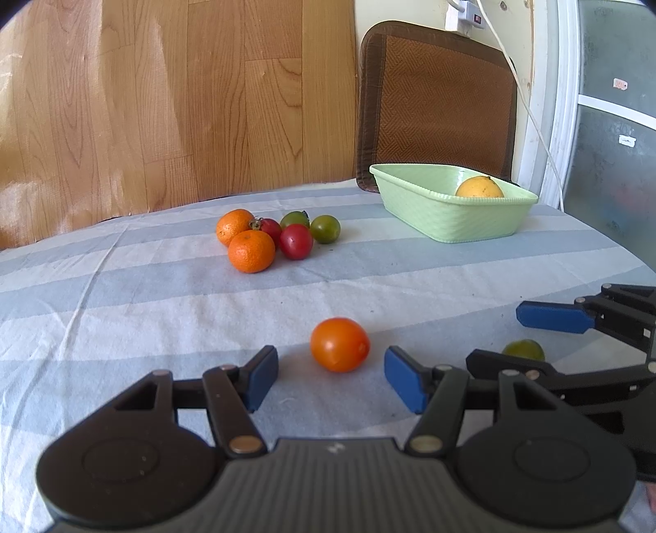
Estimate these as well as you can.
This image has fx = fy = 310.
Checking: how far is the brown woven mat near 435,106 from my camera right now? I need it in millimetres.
469 millimetres.
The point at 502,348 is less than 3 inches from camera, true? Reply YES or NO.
NO.
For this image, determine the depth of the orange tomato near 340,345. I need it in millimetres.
148 millimetres.
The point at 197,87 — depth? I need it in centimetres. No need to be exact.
36 centimetres.
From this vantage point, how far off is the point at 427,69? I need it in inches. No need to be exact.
17 inches.
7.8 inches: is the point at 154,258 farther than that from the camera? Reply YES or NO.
YES.
